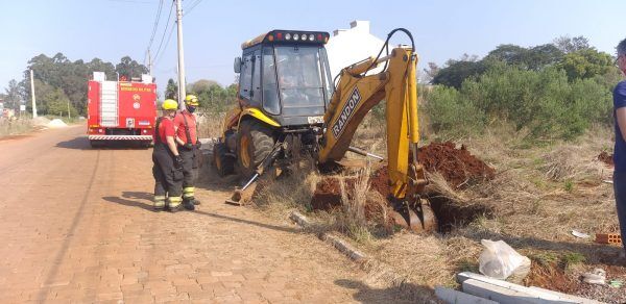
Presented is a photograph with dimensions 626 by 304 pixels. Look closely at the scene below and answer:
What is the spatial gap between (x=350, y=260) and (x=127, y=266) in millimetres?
2312

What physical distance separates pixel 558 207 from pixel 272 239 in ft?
11.3

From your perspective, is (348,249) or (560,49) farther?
(560,49)

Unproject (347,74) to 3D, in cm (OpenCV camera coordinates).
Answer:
(49, -109, 722)

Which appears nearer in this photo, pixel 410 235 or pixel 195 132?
pixel 410 235

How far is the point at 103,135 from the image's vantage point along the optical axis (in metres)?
18.7

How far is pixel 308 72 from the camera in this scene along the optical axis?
30.6ft

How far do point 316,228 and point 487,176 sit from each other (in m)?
2.39

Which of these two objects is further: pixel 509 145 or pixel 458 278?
pixel 509 145

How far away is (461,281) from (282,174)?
4931 millimetres

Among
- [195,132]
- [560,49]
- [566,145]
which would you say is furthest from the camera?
[560,49]

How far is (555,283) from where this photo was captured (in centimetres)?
425

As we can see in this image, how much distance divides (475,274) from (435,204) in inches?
104

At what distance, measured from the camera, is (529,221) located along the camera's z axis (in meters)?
5.67

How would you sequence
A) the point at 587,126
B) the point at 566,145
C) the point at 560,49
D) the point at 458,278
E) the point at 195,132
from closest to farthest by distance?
the point at 458,278
the point at 195,132
the point at 566,145
the point at 587,126
the point at 560,49

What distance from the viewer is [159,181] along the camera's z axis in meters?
8.14

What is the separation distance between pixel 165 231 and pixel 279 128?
3013mm

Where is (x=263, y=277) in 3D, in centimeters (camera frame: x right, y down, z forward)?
(-48, 123, 500)

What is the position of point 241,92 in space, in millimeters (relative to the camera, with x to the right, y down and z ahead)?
(-1429, -1200, 10258)

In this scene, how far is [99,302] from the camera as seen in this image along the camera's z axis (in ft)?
14.3

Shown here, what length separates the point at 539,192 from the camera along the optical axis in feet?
21.5

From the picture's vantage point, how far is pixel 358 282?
4828mm

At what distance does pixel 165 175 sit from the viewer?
8.03 m
